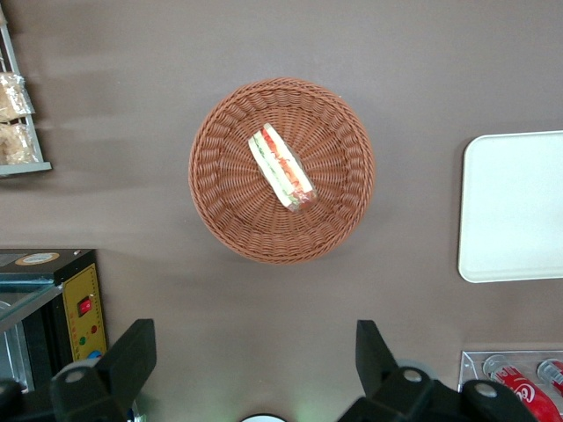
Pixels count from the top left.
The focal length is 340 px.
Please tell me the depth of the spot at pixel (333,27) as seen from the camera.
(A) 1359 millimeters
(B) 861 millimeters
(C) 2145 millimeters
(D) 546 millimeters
D
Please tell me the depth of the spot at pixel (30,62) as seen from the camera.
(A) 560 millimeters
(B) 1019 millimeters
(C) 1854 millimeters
A
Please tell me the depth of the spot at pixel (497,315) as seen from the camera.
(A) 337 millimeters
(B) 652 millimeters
B
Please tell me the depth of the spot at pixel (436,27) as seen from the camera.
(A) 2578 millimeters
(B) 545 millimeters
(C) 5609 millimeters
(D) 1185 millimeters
B
